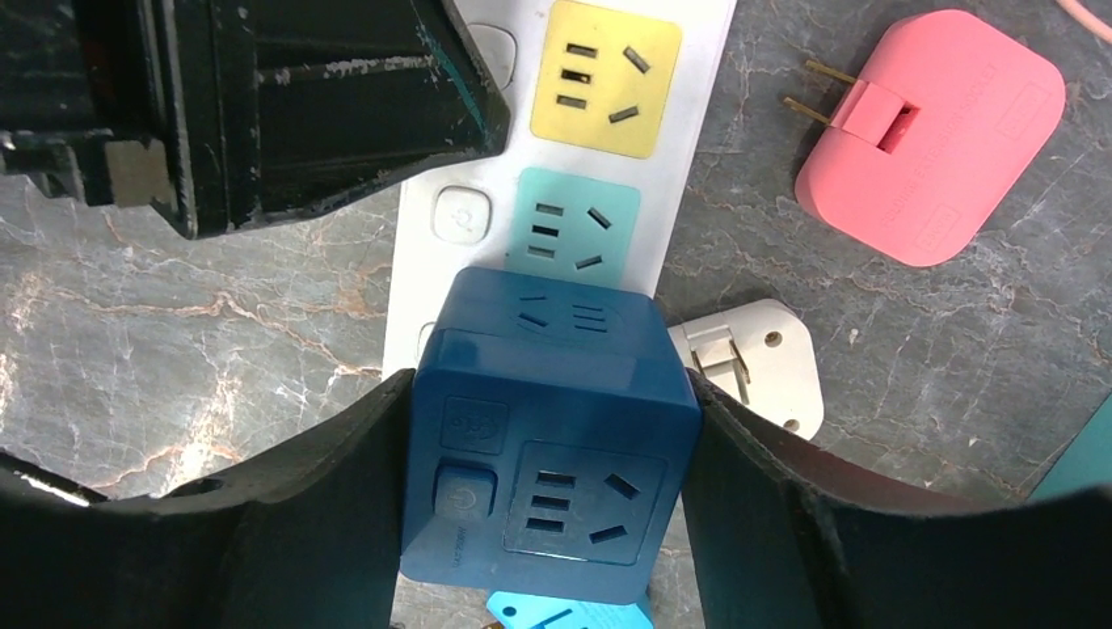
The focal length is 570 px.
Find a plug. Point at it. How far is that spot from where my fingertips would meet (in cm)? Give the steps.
Where the fingertips would meet: at (547, 380), depth ≈ 15.0 cm
Plug: at (947, 114), depth ≈ 16.2 cm
Forward = object depth - fingertip depth = 16.2 - 15.0 = 1.2 cm
Right of the fingertips ≈ 11.5 cm
Down from the fingertips ≈ -7.5 cm
Straight-line distance = √(forward² + right² + down²) = √(1.2² + 11.5² + (-7.5)²) = 13.8 cm
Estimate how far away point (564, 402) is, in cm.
11.3
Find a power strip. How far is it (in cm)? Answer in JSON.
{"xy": [557, 210], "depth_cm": 15.9}
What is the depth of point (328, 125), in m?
0.103
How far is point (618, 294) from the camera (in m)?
0.164
